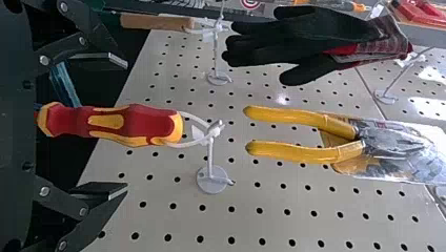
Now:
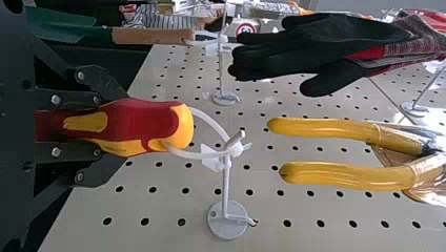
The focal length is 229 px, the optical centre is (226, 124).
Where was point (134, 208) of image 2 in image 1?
[141, 167]
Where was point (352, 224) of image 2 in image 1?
[307, 187]
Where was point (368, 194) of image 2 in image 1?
[326, 167]
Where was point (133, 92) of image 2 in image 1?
[138, 68]
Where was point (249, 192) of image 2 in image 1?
[231, 160]
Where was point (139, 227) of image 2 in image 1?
[145, 181]
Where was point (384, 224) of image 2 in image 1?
[331, 188]
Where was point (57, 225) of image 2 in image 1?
[84, 176]
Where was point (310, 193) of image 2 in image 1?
[279, 163]
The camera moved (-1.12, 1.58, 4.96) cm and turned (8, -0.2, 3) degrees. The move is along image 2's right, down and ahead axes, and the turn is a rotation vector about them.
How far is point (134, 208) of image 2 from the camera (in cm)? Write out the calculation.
Match in image 1: (141, 167)
Lens distortion: small
With the camera's turn undone = (141, 167) rotated by (-8, 0.2, -3) degrees = (142, 206)
Shift in x = 142 - 134 = 8 px, too small to triangulate
Depth ≈ 18.9 cm
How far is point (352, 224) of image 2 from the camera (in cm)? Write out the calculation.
Match in image 1: (307, 187)
Lens distortion: small
With the camera's turn undone = (307, 187) rotated by (-8, 0.2, -3) degrees = (316, 218)
Shift in x = 316 - 352 = -36 px
Pixels from centre = 316 - 226 = 90 px
Depth = (focal length * move right - pixels from centre * move ahead) / shift = (229 * (-1.12) - 90 * 4.96) / (-36) = (-256.48 - 446.4) / (-36) = -702.88 / (-36) = 19.5 cm
